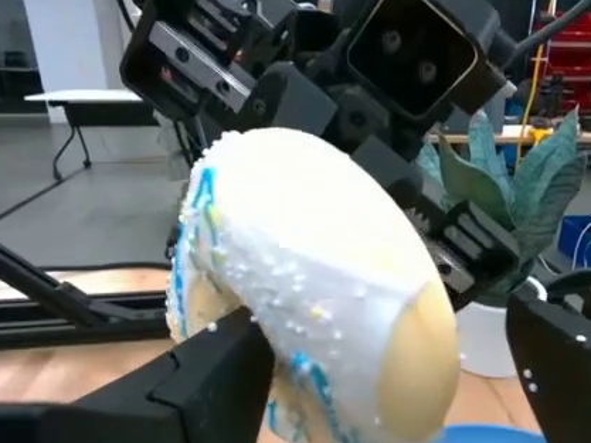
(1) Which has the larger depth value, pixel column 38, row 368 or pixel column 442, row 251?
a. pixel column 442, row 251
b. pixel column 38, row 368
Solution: b. pixel column 38, row 368
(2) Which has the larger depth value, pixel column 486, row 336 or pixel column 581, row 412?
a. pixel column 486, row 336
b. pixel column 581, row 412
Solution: a. pixel column 486, row 336
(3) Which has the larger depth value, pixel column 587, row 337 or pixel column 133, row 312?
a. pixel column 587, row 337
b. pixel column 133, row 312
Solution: b. pixel column 133, row 312
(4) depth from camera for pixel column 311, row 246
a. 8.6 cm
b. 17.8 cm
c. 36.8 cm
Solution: a. 8.6 cm
